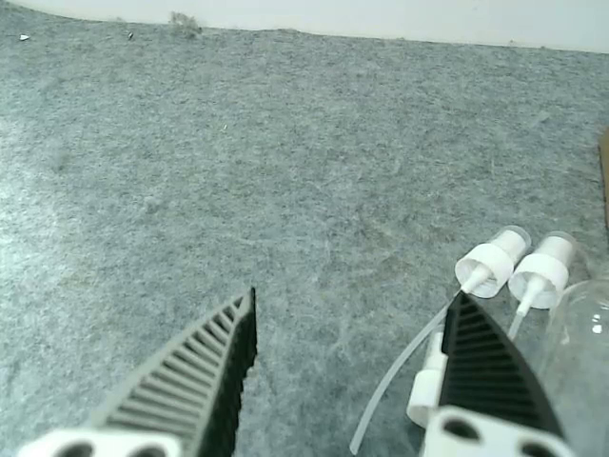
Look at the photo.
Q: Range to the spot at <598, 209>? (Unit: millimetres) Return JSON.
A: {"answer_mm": 218}
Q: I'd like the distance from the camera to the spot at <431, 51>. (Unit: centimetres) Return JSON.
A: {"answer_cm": 30.9}
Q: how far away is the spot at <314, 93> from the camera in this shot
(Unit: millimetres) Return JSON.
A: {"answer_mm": 285}
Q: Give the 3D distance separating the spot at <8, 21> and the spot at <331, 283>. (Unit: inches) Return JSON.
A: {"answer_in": 14.3}
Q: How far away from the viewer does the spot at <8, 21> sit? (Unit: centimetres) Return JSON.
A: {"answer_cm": 35.6}
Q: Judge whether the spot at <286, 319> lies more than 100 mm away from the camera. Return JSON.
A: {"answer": true}
